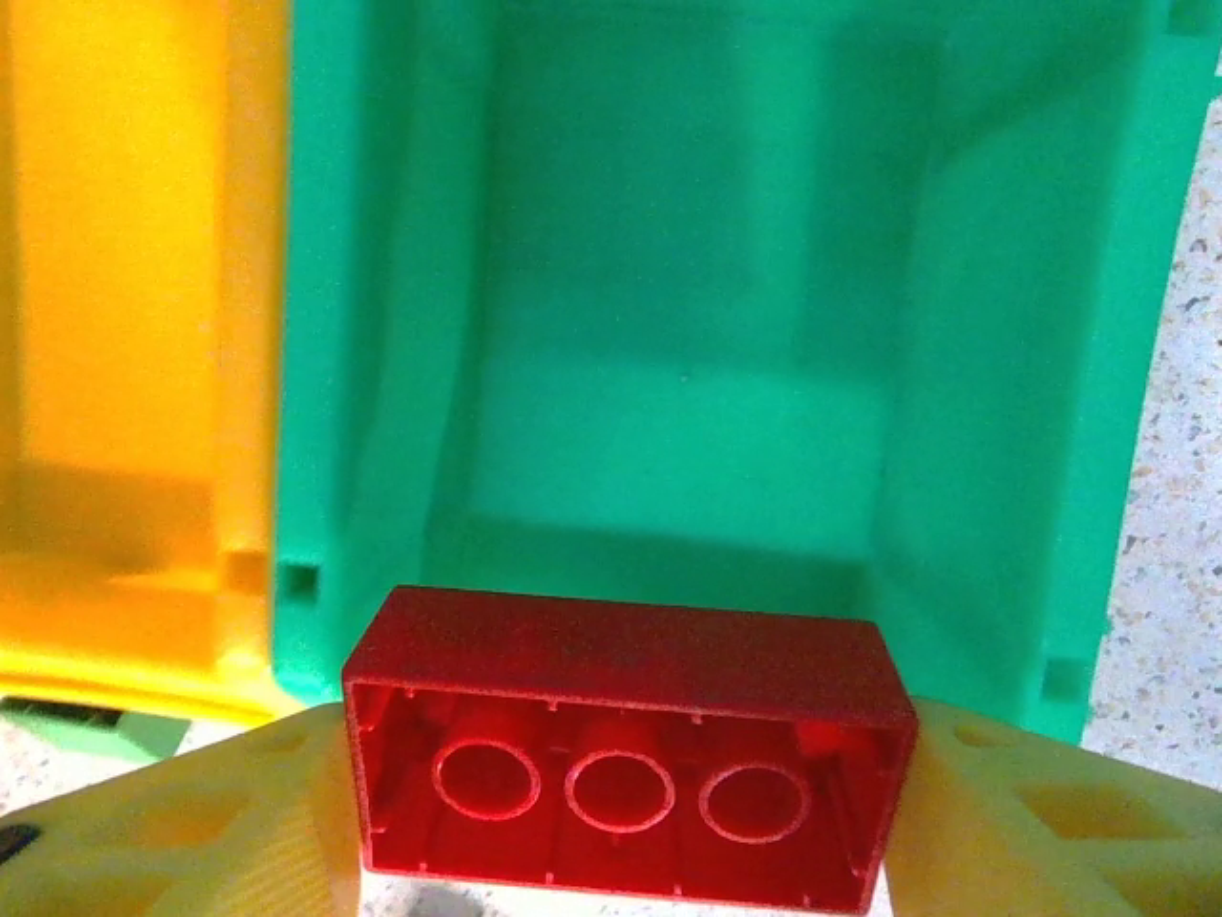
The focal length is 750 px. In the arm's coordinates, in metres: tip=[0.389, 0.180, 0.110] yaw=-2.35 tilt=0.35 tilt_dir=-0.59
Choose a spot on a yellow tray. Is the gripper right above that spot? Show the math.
Yellow tray: pixel (142, 109)
Going straight down, the gripper lands at: (624, 743)
Error right in the image ≈ -0.121 m
Error up in the image ≈ 0.111 m
Image right, in the arm's axes = (cos(yaw), sin(yaw)) = (cos(-2.35), sin(-2.35)) = (-0.703, -0.711)
Image up, in the arm's axes = (-sin(yaw), cos(yaw)) = (0.711, -0.703)
Move = error right × image right + error up × image up = -0.121 × (-0.703, -0.711) + 0.111 × (0.711, -0.703) = (0.164, 0.008) m
Goal = tip + move = (0.389, 0.180) + (0.164, 0.008) = (0.553, 0.188) m
Distance to move = √(0.164² + 0.008²) = 0.164 m
Lined up (within 0.02 m)? 0.164 ≥ 0.02, so no
